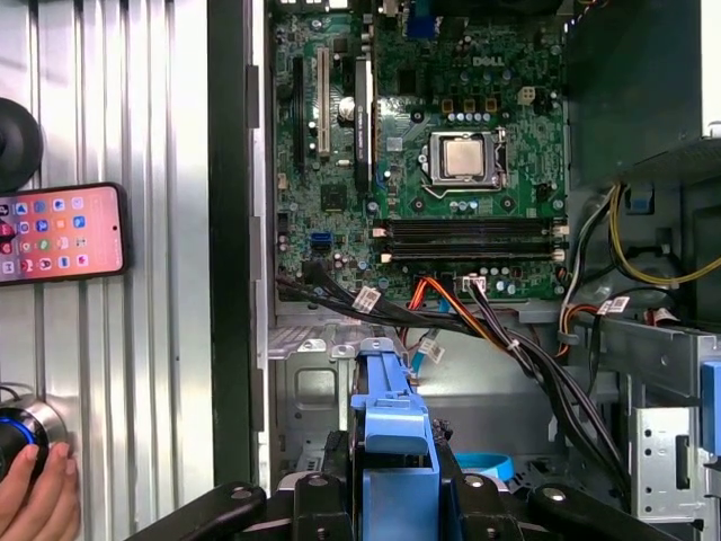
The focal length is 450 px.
**depth of the phone at pixel [62, 231] relative to the bracket at pixel [389, 423], how much more**
roughly 253 mm

**Depth of the spot at [634, 399] from the viewer?**
roughly 285 mm

**Which one is deeper in the image, the spot at [329, 132] or the spot at [230, 495]?**
the spot at [329, 132]

**Camera distance of the spot at [492, 472]?**
roughly 202 mm

**Is the spot at [563, 346] at less than 260 mm from the camera?**
no

**For this image, determine the depth of the spot at [684, 414].**
roughly 230 mm

